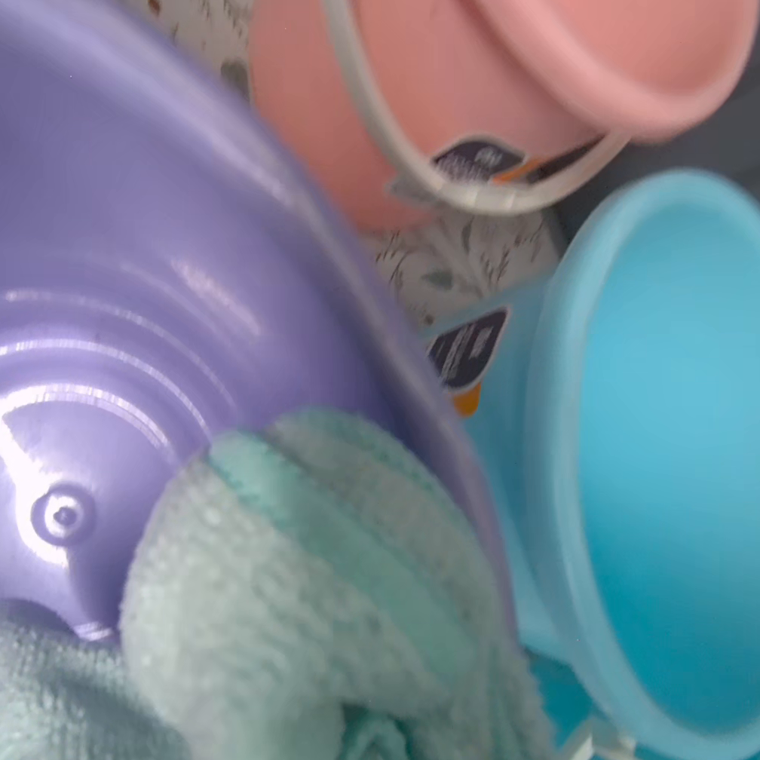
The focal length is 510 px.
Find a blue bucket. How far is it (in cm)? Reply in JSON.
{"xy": [697, 327], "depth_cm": 27.6}
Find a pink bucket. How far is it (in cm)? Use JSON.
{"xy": [461, 101], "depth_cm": 21.1}
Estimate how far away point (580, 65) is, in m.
0.175
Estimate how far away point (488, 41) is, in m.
0.188
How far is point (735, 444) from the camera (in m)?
0.283
